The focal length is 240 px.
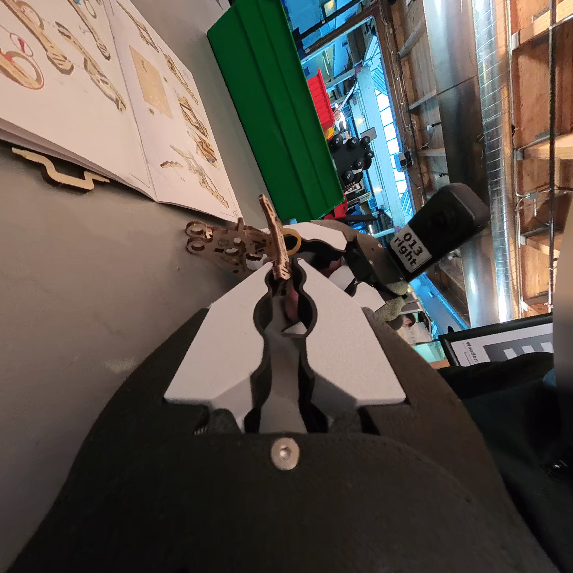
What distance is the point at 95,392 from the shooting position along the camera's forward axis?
0.087 meters

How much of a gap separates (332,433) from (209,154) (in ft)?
0.756

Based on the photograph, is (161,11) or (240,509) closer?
(240,509)

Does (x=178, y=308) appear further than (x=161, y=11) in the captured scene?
No

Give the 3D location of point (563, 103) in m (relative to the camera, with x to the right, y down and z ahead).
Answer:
(3.228, -2.129, 2.800)

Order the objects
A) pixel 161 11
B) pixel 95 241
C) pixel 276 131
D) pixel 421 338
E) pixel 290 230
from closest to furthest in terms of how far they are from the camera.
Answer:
1. pixel 95 241
2. pixel 290 230
3. pixel 161 11
4. pixel 276 131
5. pixel 421 338

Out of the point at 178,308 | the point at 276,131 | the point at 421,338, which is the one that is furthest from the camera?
the point at 421,338

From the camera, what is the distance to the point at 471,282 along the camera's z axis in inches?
174.46

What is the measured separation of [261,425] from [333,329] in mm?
128

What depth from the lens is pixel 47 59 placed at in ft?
0.314

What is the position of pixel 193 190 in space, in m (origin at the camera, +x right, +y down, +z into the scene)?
(-0.066, -0.069, 0.171)

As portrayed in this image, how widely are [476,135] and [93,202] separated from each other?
189.72 inches

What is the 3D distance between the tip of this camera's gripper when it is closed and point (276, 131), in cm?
27.3

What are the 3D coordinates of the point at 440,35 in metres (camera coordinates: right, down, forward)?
(1.973, -3.217, 3.083)

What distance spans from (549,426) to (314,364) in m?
0.303

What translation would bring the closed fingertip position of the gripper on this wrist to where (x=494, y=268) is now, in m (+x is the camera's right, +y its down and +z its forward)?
(3.565, -0.294, 3.971)

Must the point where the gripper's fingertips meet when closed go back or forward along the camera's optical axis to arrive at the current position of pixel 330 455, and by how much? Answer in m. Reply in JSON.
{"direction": "back", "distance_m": 0.103}

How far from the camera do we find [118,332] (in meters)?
0.101

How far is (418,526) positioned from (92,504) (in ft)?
0.194

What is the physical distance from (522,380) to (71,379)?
39.6 centimetres

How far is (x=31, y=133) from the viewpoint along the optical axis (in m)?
0.082

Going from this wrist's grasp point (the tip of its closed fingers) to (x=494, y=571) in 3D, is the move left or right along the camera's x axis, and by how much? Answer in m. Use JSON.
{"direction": "right", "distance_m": 0.031}

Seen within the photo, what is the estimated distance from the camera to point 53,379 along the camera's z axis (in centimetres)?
7.8

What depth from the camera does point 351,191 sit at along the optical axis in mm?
3146

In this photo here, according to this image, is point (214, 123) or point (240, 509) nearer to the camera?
point (240, 509)

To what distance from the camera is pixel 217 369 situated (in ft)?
0.233

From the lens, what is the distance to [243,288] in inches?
4.17
